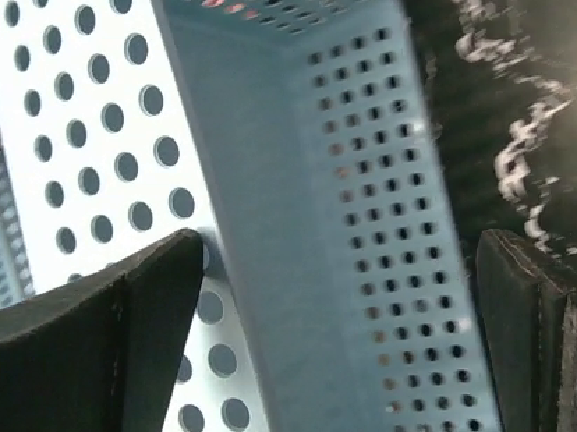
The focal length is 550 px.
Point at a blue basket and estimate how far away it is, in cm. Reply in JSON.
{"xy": [176, 88], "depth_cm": 14.6}
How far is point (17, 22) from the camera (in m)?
0.176
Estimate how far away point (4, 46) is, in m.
0.174
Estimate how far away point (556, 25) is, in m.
0.276
